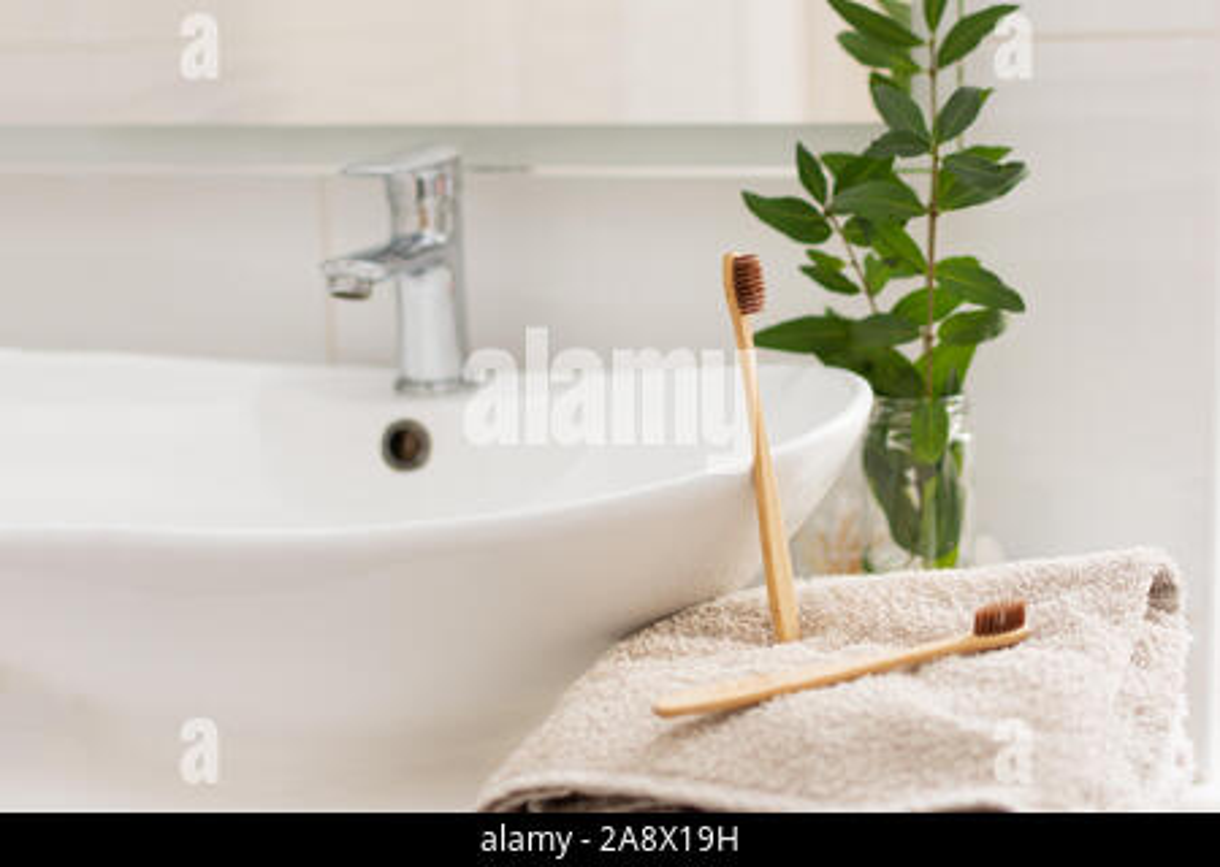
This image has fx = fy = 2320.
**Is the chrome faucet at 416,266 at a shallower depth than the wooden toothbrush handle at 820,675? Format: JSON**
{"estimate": false}

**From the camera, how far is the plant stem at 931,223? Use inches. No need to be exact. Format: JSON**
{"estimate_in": 54}

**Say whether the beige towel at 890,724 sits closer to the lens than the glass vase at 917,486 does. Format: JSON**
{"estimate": true}

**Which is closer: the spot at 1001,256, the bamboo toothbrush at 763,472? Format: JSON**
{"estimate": "bamboo toothbrush at 763,472"}

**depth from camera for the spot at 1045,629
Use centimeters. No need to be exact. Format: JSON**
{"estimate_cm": 112}

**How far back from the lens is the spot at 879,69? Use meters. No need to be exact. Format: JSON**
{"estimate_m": 1.44}

